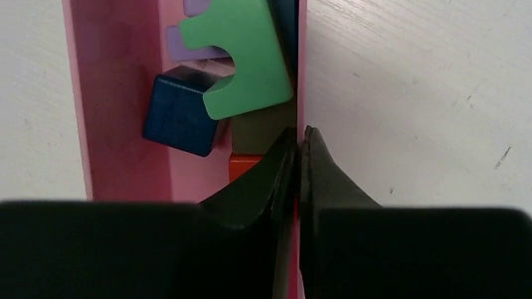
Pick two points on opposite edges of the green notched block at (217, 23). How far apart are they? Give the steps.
Actual size ≈ 3.0 cm
Opposite edges: (182, 34), (270, 9)
Apparent size = sqrt((270 - 182)^2 + (34 - 9)^2) = 91 px
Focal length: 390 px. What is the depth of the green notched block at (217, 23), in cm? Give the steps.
Distance = focal length * actual size / apparent size = 390 * 3.0 / 91 = 12.9 cm
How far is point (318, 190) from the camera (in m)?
0.087
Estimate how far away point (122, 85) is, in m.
0.145
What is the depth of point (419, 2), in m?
0.193
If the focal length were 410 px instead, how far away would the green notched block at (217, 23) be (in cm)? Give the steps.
Distance = focal length * actual size / apparent size = 410 * 3.0 / 91 = 13.5 cm
